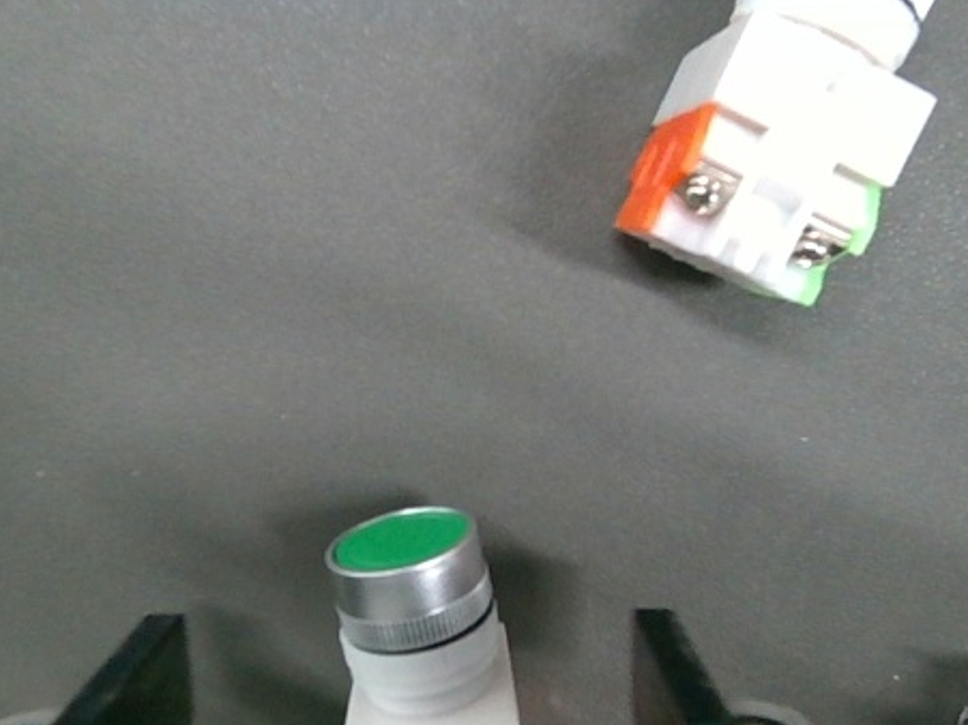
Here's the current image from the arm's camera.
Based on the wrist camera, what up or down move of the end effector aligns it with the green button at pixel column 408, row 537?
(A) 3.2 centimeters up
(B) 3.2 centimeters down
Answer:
(A) 3.2 centimeters up
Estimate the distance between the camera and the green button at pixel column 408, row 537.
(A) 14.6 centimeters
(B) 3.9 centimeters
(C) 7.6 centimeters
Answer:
(A) 14.6 centimeters
